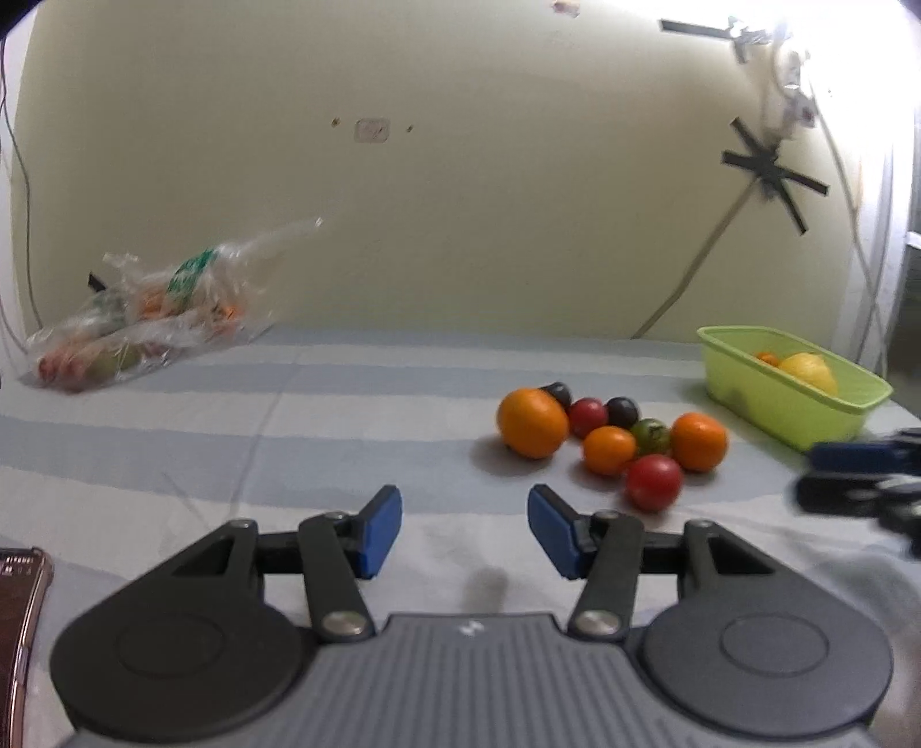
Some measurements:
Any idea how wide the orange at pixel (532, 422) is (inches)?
Maybe 1.6 in.
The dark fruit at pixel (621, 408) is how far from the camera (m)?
The camera is 0.264 m from the dark fruit at pixel (621, 408).
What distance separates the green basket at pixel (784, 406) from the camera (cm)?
Close to 26.0 cm.
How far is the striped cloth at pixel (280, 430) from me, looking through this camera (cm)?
Somewhere near 25.2 cm.
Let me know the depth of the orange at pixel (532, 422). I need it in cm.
Looks like 22.9 cm.
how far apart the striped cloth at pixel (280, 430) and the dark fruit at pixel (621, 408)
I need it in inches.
Roughly 8.6 in.
